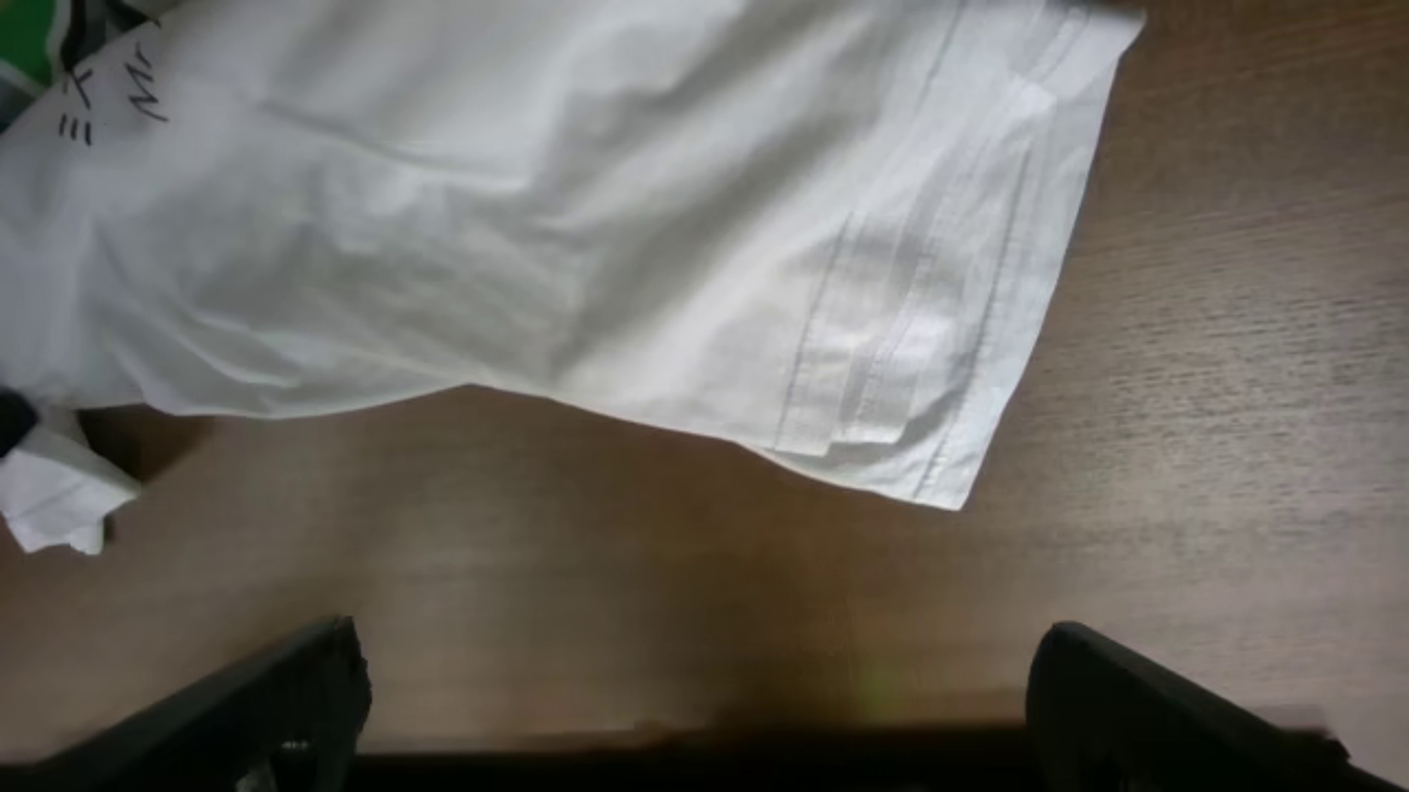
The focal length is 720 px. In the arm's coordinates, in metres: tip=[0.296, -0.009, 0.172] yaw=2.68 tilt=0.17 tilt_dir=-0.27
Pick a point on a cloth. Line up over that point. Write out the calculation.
Cloth: pixel (692, 216)
Going straight down, the gripper lands at: (785, 267)
Error right in the picture ~ -0.035 m
Error up in the picture ~ 0.016 m
Picture right, in the arm's axes = (cos(yaw), sin(yaw)) = (cos(2.68), sin(2.68)) = (-0.895, 0.445)
Picture up, in the arm's axes = (-sin(yaw), cos(yaw)) = (-0.445, -0.895)
Move = error right * picture right + error up * picture up = -0.035 * (-0.895, 0.445) + 0.016 * (-0.445, -0.895) = (0.024, -0.030) m
Goal = tip + move = (0.296, -0.009) + (0.024, -0.030) = (0.320, -0.039) m
Distance to move = sqrt(0.024**2 + (-0.030)**2) = 0.038 m
Lined up before moving (within 0.02 m)? 0.038 >= 0.02, so no
